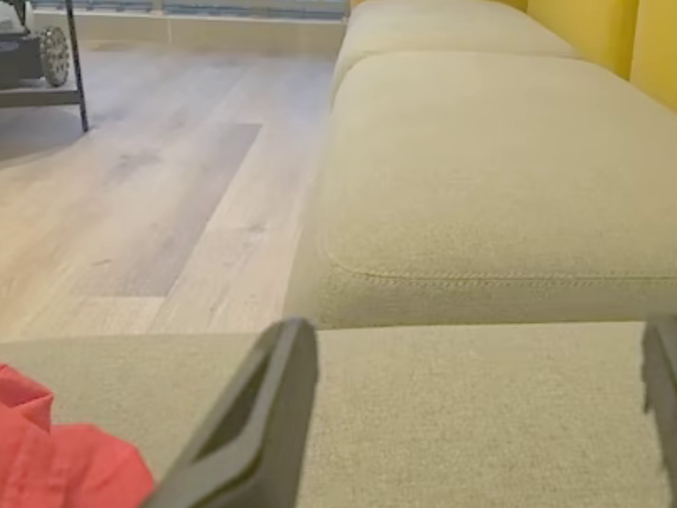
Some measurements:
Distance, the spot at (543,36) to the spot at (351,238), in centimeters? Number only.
141.5
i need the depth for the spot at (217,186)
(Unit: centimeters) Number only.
201.0
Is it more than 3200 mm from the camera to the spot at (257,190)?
No.
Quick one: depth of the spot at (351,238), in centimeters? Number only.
76.0
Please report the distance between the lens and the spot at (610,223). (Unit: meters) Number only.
0.746
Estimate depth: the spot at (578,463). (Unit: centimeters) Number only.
36.6
